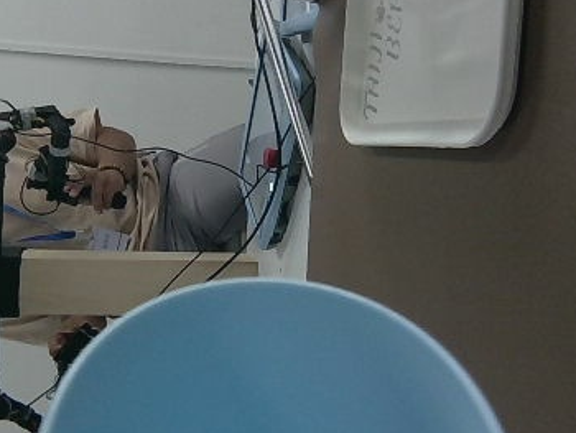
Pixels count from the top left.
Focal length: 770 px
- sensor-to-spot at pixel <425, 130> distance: 46.8cm
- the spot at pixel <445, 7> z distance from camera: 45.4cm
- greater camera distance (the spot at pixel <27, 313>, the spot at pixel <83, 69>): the spot at pixel <83, 69>
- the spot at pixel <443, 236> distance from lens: 45.5cm
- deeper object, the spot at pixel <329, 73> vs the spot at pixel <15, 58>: the spot at pixel <15, 58>
